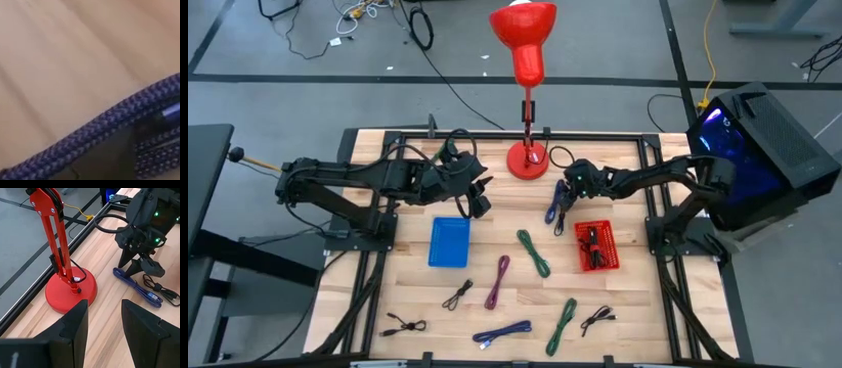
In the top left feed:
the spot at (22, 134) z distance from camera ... 13 centimetres
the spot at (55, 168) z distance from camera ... 11 centimetres
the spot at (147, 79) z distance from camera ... 12 centimetres
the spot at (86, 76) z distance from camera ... 13 centimetres
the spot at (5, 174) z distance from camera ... 11 centimetres
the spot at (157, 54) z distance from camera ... 12 centimetres
